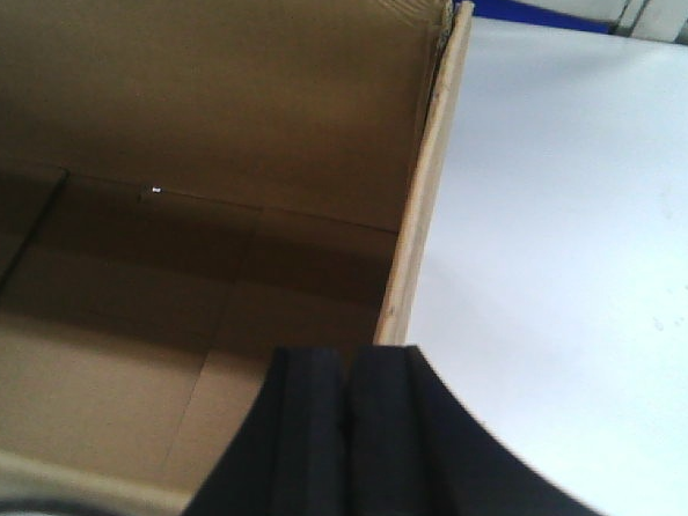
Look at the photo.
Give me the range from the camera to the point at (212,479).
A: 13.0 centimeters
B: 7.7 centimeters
B
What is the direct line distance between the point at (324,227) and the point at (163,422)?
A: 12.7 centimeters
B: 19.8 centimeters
B
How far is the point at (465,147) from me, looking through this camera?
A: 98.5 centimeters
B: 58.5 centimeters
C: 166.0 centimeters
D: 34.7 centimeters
B
